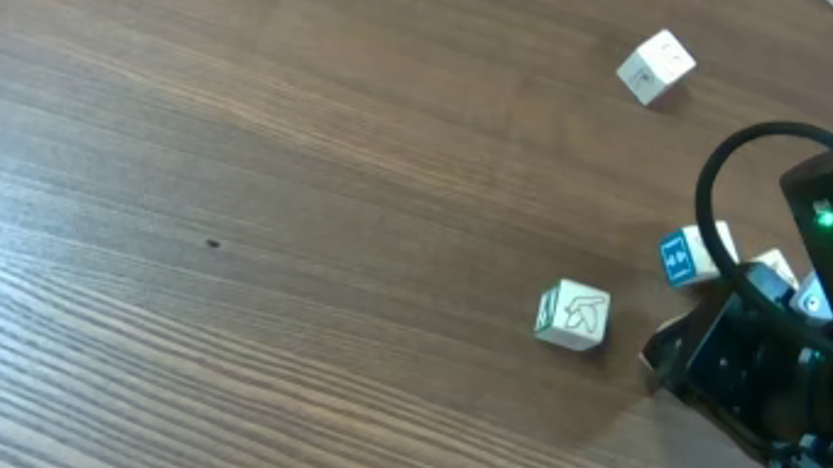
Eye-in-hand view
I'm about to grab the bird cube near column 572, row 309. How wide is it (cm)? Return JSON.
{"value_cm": 3.7}
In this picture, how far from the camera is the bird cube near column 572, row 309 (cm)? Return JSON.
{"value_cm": 44.0}
